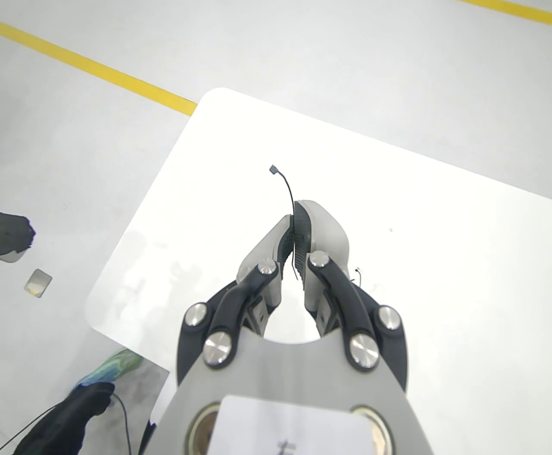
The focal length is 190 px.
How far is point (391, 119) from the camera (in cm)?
115.2
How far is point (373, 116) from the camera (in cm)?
116.7
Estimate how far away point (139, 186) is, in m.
1.18
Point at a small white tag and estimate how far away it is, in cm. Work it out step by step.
Location: (250, 425)
Endpoints: (215, 425), (370, 425)
Apparent size = 370 - 215 = 155 px
Real size ≈ 3.6 cm
Depth = focal length · real size / apparent size = 190 · 3.6 / 155 = 4.4 cm
